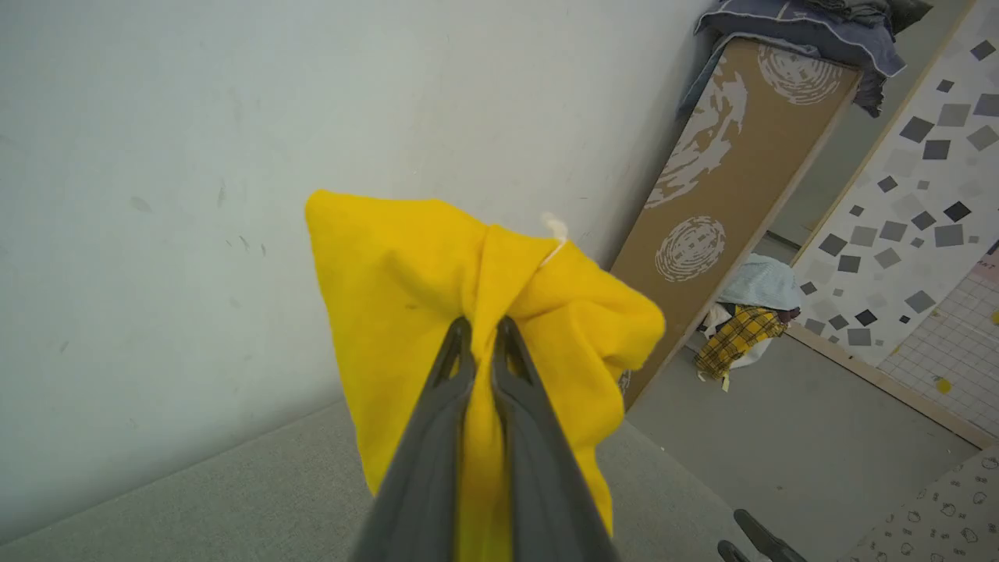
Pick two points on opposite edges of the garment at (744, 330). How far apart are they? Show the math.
Actual span ≈ 26.3 cm
Edge pixels: (696, 366), (772, 310)
Span in pixels = √((772 − 696)² + (366 − 310)²) = 94 px
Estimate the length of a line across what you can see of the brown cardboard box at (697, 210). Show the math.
Actual span ≈ 22.1 cm
Edge pixels: (656, 183), (752, 246)
Span in pixels = √((752 − 656)² + (246 − 183)²) = 115 px
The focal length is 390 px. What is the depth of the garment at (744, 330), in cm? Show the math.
Depth = focal length × actual span / span in pixels = 390 × 26.3 / 94 = 109.1 cm
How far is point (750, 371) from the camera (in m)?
1.22
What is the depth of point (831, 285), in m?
1.29
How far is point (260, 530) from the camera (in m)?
0.34
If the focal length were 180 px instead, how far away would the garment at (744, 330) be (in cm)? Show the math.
Depth = focal length × actual span / span in pixels = 180 × 26.3 / 94 = 50.4 cm
